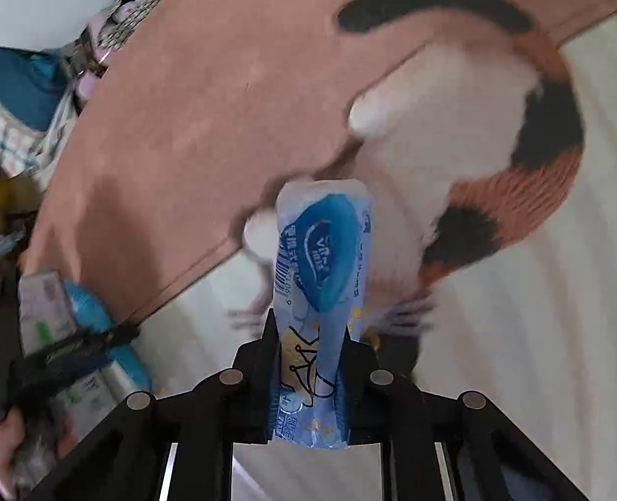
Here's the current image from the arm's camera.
**Question:** Could you estimate how far pixel (x=377, y=127) is from the camera in millimetres? Tell me briefly.
**Answer:** Its depth is about 139 mm.

**Question:** Can you tell how far pixel (x=246, y=311) is from the camera in millimetres? Tell me briefly.
**Answer:** I'd say 190 mm.

**Question:** How far off is pixel (x=468, y=50) from whoever took this picture in millimetres? Tell me briefly.
**Answer:** Pixel (x=468, y=50) sits about 112 mm away.

**Question:** What is the depth value of pixel (x=358, y=222) in millimetres? Tell me briefly.
**Answer:** Somewhere near 81 mm.

**Question:** Guess how far pixel (x=419, y=67) is from the lens. Report lengths in millimetres. Tell me briefly.
**Answer:** That's 124 mm.

